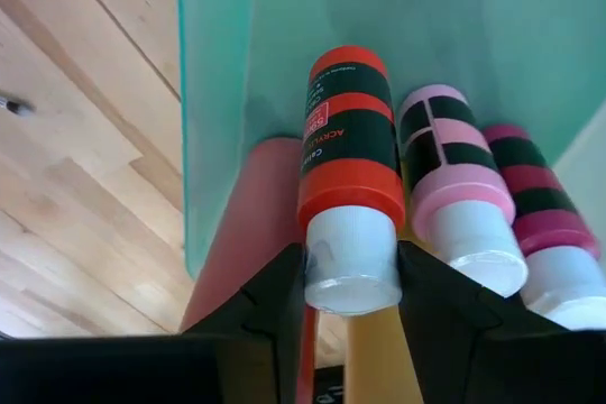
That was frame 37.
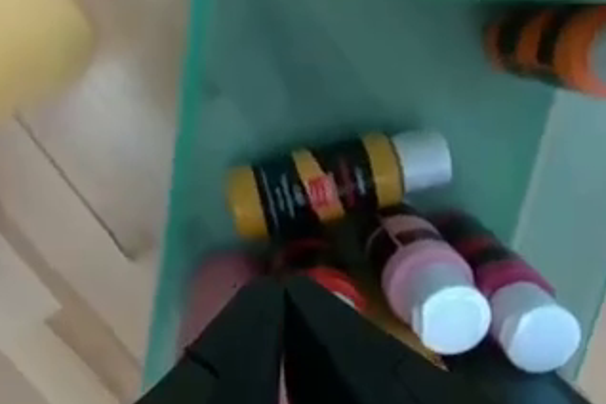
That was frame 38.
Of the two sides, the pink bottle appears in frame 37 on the right.
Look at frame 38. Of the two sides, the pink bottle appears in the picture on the right.
